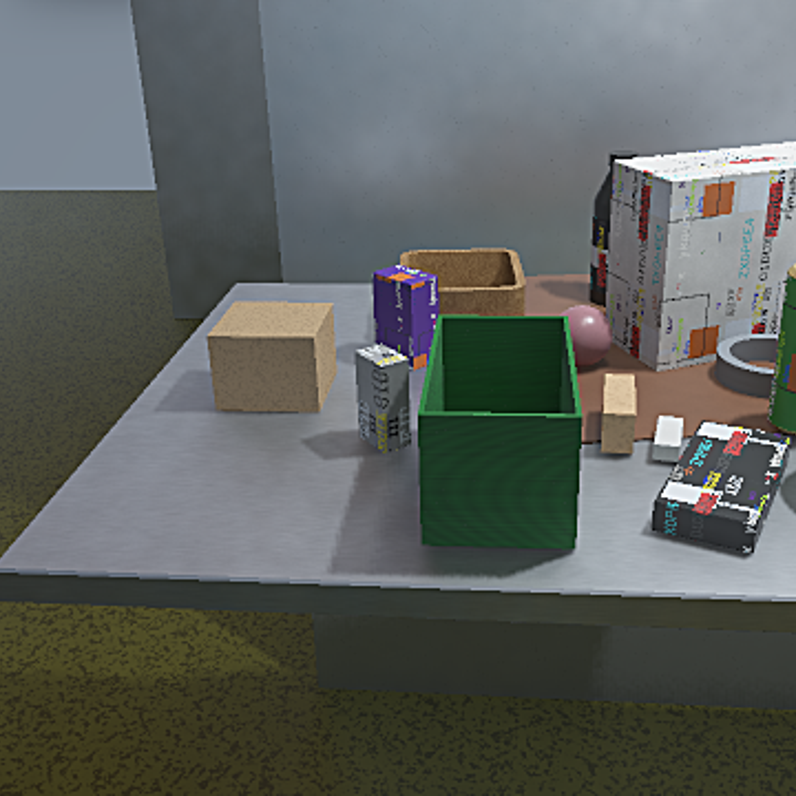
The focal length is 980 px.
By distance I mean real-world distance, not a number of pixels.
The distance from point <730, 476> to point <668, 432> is 0.086m.
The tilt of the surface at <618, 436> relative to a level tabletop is 90°.
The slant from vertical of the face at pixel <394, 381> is 0°.
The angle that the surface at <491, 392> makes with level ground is 90°.
